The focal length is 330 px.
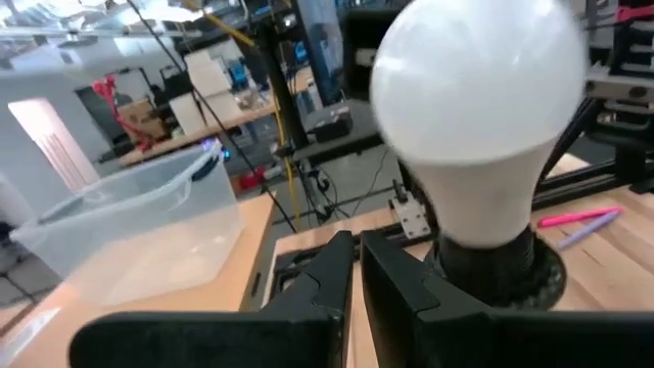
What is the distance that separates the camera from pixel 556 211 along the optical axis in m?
0.647

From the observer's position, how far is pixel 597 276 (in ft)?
1.622

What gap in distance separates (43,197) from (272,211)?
498.2 centimetres

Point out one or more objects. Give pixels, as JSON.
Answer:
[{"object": "dark socket", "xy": [499, 268]}]

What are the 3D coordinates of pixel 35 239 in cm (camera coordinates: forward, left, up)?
(75.0, 67.7, -11.9)

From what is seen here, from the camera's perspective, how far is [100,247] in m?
0.749

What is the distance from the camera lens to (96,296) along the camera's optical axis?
0.835 metres

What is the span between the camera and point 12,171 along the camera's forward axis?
4.247m

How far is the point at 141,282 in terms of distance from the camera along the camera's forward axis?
805 millimetres

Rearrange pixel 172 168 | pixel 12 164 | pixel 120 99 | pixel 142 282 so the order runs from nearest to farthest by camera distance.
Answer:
pixel 142 282, pixel 172 168, pixel 120 99, pixel 12 164

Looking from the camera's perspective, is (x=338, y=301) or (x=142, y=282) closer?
(x=338, y=301)

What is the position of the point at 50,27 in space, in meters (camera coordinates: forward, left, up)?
(4.385, 3.744, 2.150)

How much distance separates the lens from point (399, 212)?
790 mm

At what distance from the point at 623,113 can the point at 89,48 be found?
6199mm

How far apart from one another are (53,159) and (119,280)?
4938mm

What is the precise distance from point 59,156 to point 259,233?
5013 mm

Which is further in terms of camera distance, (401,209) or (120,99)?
(120,99)

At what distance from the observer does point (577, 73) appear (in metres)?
0.115
